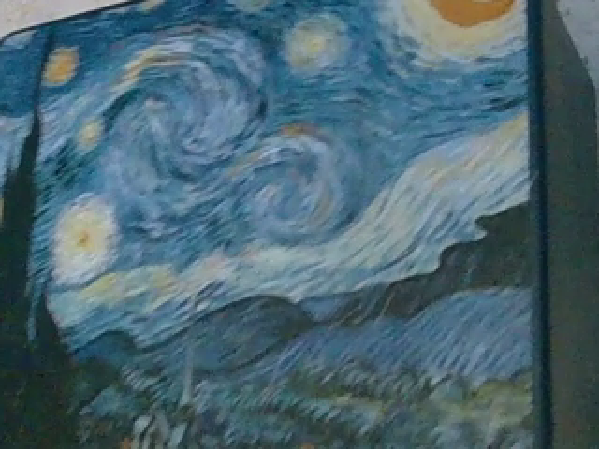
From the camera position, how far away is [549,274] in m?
0.127

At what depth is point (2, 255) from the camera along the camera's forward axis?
0.200 m

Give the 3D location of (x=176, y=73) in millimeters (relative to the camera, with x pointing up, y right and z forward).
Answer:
(38, -31, 181)

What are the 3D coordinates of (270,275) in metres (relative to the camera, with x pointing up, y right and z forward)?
(-0.010, -0.006, 0.154)

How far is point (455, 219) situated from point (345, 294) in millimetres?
26

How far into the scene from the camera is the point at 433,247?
138 mm

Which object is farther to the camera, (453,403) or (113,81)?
(113,81)

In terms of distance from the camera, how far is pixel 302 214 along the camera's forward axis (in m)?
0.154

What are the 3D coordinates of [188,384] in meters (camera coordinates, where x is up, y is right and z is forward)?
(-0.033, -0.024, 0.159)

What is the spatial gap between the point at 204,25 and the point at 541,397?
11.5 centimetres

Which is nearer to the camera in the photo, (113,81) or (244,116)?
(244,116)

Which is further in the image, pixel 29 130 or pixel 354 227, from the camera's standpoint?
pixel 29 130

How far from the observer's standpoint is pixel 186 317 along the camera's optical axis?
16.3 centimetres

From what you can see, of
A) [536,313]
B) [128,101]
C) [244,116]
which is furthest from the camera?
[128,101]

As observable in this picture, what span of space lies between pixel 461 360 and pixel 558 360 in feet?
0.054

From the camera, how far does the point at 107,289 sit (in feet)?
0.581

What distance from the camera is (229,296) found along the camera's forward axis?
6.24 inches

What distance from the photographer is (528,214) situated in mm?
129

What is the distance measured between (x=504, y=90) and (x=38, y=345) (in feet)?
0.415

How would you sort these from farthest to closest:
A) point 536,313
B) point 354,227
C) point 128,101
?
point 128,101, point 354,227, point 536,313

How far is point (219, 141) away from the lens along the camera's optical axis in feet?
0.556

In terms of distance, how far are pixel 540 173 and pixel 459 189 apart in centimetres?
1.5

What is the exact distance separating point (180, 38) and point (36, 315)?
79mm
